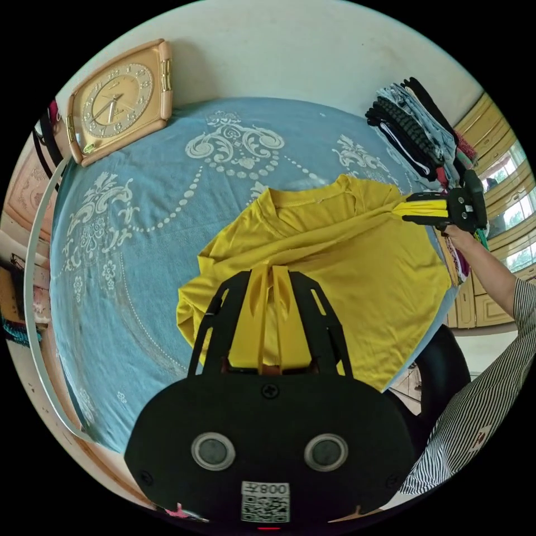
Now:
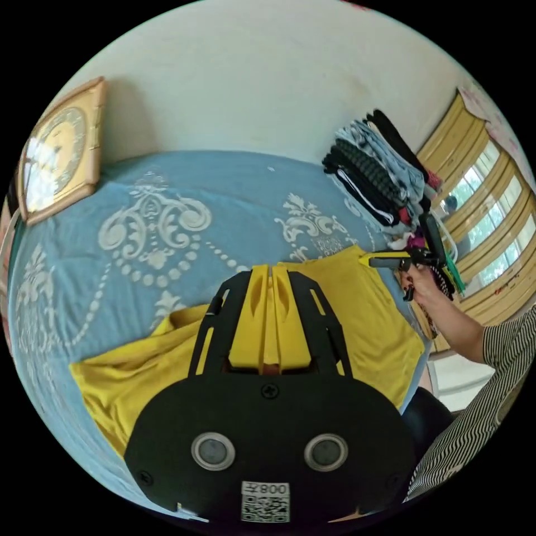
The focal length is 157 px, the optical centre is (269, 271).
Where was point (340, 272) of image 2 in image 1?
[384, 195]
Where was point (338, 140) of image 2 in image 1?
[379, 98]
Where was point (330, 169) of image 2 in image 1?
[373, 121]
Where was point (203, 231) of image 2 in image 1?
[280, 149]
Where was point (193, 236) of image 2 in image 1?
[273, 151]
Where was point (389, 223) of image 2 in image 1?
[426, 174]
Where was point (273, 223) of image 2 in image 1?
[331, 151]
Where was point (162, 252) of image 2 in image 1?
[250, 159]
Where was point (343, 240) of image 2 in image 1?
[386, 176]
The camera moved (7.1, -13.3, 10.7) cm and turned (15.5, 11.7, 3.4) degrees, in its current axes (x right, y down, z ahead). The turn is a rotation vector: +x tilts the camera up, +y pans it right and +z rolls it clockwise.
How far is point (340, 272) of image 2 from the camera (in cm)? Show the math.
Same point in image 1: (384, 195)
Lens distortion: too large to triangulate
Depth ≈ 35.7 cm
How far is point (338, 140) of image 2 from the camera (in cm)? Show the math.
Same point in image 1: (379, 98)
Lens distortion: too large to triangulate
Depth ≈ 55.2 cm
